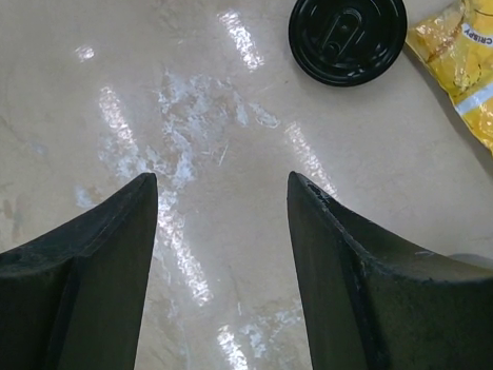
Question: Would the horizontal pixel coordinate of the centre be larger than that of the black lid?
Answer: no

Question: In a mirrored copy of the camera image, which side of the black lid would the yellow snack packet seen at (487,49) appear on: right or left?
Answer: left

